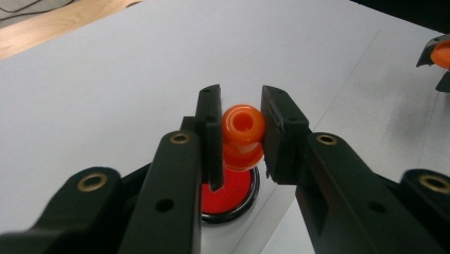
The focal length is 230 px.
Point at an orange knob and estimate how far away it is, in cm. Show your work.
Location: (242, 119)
Edge pixels: (243, 105), (243, 169)
Size in the image = 169 - 105 = 64 px
True size ≈ 2.9 cm
Distance from the camera = focal length * true size / size in the image = 230 * 2.9 / 64 = 10.4 cm
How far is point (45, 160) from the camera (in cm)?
18.0
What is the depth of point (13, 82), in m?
0.222
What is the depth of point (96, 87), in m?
0.228
